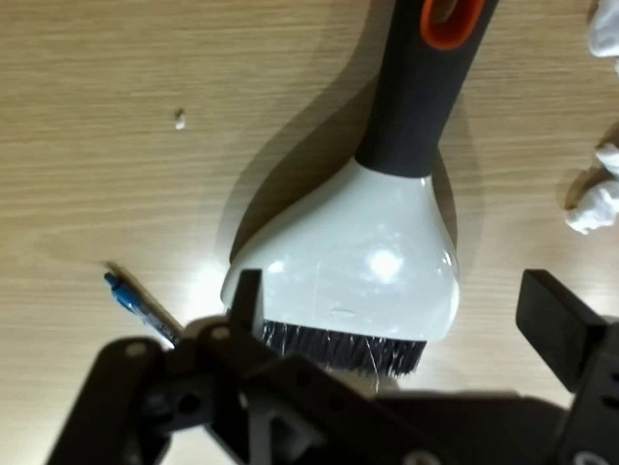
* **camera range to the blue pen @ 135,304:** 0.323 m.
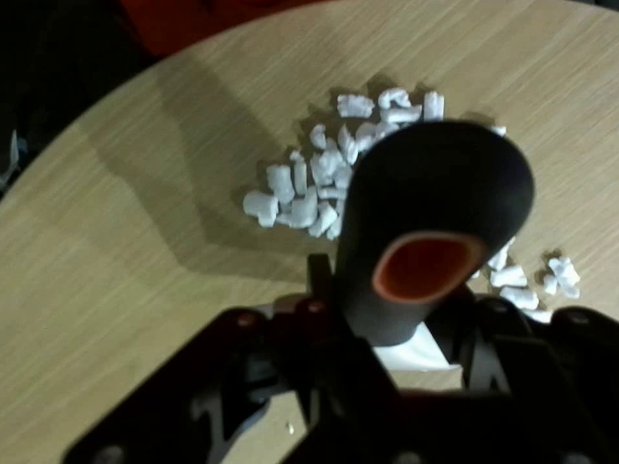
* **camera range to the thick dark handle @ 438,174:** 0.087 m.
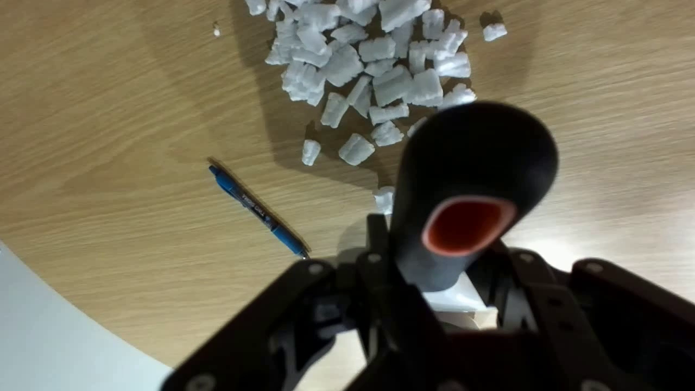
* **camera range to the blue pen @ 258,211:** 0.409 m.
